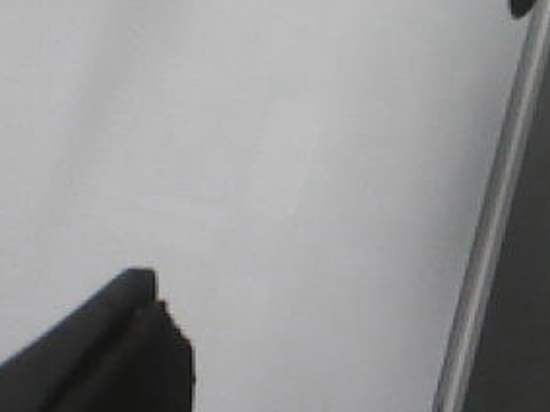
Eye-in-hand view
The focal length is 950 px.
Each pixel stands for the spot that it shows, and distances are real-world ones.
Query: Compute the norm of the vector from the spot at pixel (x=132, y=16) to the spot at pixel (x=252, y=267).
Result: 10.6 cm
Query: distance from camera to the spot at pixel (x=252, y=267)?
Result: I'd say 37.5 cm.
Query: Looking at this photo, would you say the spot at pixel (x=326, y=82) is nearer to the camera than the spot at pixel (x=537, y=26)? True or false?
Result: true
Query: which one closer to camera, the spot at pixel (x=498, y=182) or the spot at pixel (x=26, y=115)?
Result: The spot at pixel (x=26, y=115) is closer to the camera.
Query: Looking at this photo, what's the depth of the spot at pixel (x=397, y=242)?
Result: 41.0 cm from the camera.
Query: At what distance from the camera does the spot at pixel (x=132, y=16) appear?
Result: Somewhere near 34.4 cm.
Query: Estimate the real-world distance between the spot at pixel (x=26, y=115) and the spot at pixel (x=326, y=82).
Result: That's roughly 11.5 cm.
